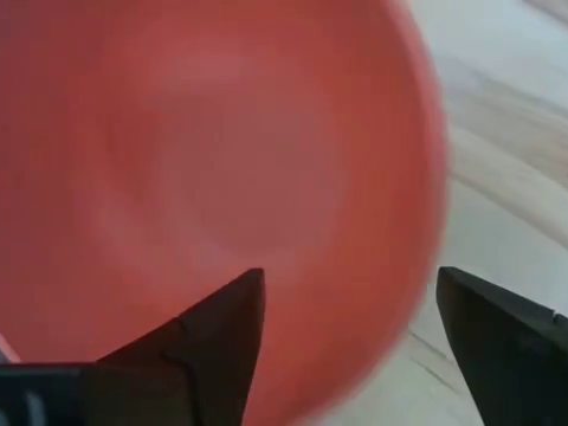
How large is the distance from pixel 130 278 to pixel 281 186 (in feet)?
0.233

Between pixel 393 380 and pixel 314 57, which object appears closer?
pixel 314 57

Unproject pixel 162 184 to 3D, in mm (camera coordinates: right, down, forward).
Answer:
(-51, -12, 166)

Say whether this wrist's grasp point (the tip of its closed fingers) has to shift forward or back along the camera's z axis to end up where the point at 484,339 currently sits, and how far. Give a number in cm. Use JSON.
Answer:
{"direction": "back", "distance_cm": 2.9}

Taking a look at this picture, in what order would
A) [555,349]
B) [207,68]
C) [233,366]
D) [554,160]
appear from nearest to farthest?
1. [555,349]
2. [233,366]
3. [554,160]
4. [207,68]

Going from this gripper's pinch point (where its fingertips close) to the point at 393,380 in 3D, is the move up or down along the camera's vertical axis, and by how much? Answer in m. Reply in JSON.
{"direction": "down", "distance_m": 0.051}

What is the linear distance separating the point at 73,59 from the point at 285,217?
0.095 meters

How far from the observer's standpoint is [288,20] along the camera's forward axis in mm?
139

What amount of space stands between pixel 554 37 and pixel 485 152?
0.146 ft

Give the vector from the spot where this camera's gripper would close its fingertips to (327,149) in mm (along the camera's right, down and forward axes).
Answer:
(-3, -43, 36)

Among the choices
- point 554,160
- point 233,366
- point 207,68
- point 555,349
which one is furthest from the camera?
point 207,68

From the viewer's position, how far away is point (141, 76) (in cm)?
15.3

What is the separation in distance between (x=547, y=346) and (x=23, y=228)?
0.161 meters

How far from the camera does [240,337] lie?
3.27 inches

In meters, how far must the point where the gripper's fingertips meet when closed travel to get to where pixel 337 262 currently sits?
0.033

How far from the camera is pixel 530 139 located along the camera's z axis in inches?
5.14

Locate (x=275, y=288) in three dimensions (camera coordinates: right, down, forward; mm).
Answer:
(-3, 30, 154)

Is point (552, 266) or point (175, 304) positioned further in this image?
point (175, 304)

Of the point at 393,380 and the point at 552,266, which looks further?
the point at 393,380

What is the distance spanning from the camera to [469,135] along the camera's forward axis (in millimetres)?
138

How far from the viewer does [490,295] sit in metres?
0.081

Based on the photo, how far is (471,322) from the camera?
84mm

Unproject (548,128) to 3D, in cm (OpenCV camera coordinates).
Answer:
(9.4, -3.0, 12.8)

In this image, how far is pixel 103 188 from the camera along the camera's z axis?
0.161 m

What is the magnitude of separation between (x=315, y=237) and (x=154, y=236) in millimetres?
68

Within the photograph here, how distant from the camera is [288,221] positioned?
156mm

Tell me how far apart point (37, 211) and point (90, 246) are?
0.073 feet
